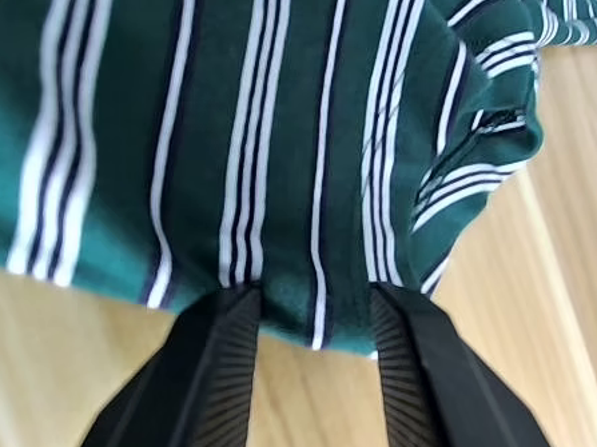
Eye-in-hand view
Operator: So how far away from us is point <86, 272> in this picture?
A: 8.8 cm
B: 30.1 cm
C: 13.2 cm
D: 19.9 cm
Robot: A
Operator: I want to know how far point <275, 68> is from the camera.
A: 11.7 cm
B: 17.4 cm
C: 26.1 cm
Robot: A
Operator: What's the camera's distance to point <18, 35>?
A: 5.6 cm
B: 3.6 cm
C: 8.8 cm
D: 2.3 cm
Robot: C
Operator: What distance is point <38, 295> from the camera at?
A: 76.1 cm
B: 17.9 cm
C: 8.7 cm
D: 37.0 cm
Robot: C
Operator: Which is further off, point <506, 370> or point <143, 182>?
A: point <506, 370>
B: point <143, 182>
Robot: A
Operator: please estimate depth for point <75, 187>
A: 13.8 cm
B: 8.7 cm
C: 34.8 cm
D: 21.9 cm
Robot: B
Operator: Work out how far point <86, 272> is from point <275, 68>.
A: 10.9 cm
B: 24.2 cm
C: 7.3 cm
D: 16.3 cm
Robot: C
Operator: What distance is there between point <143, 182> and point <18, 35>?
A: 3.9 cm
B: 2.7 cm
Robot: A
